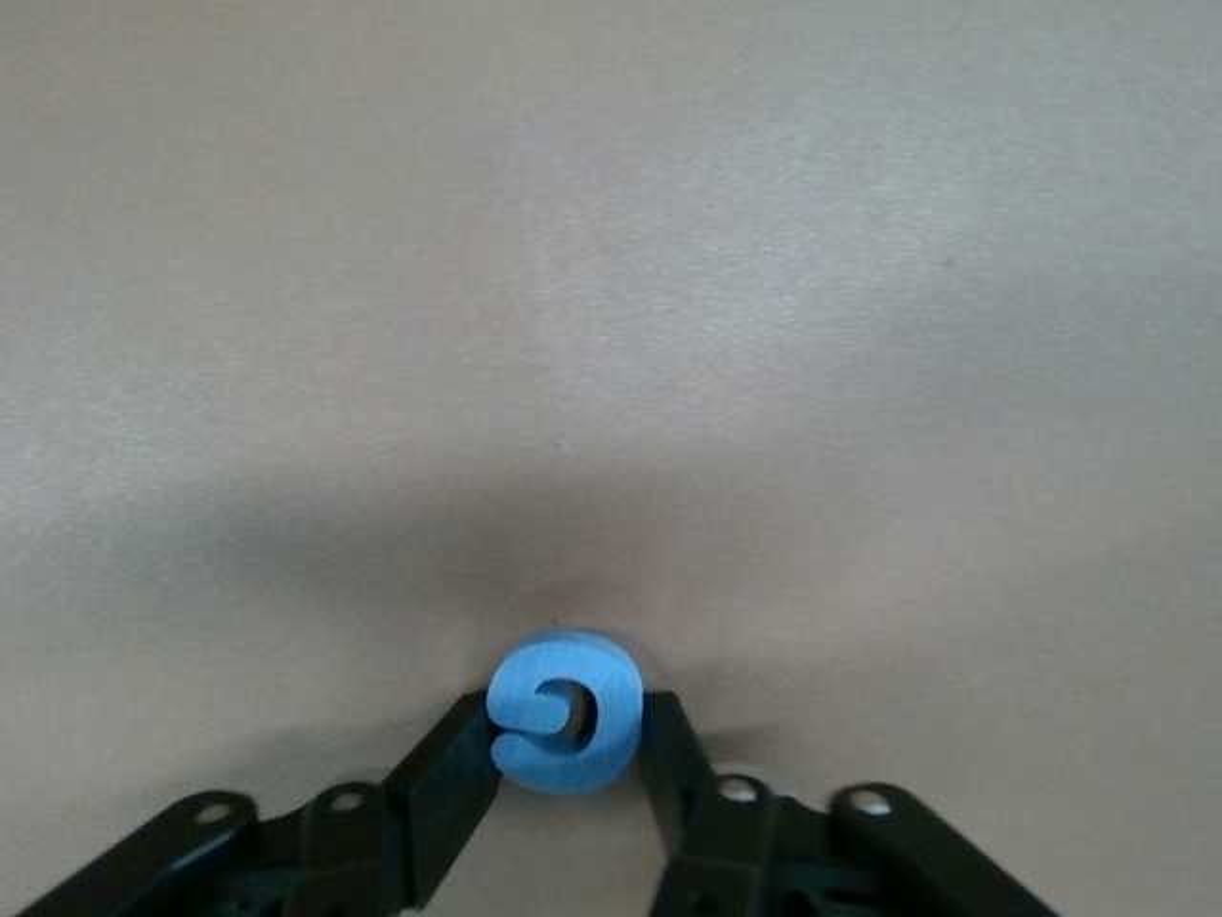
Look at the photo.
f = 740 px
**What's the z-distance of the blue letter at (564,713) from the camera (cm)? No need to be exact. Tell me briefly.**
The blue letter at (564,713) sits about 14 centimeters away.

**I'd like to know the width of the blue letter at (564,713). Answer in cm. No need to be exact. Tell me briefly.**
About 3 centimeters.

